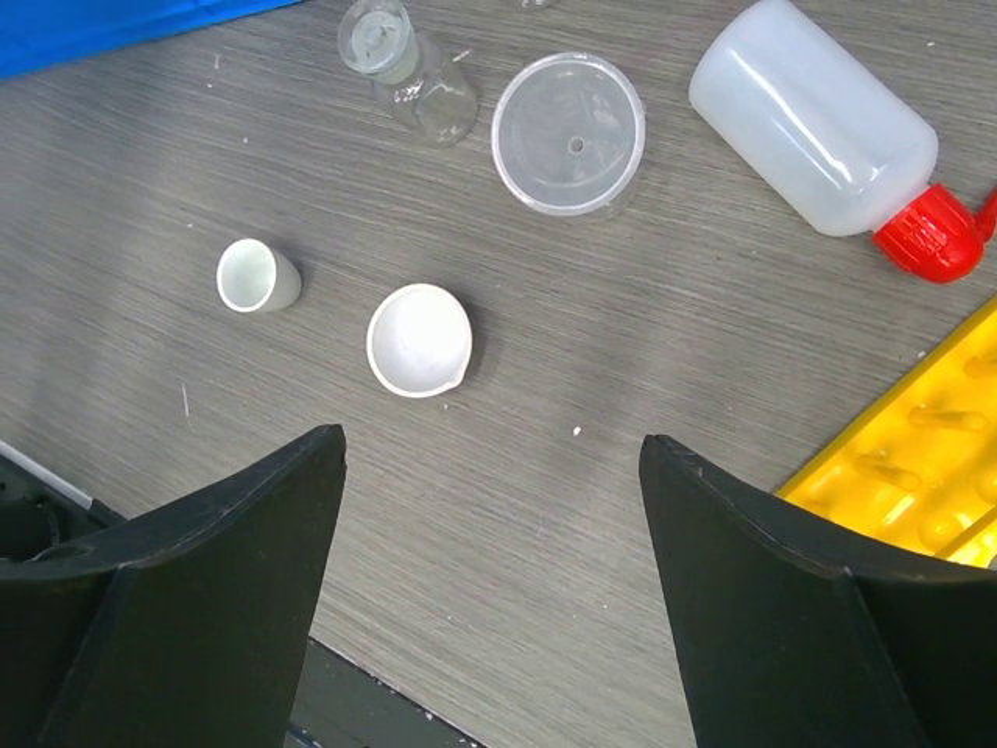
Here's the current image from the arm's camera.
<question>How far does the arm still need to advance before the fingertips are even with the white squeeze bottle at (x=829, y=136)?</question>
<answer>about 16.4 centimetres</answer>
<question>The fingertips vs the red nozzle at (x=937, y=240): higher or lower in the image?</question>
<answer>lower</answer>
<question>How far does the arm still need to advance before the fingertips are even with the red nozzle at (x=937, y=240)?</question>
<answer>about 12.5 centimetres</answer>
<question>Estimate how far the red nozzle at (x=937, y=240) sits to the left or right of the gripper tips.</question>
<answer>right: 18.6 centimetres</answer>
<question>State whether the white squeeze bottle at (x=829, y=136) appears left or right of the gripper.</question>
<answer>right</answer>
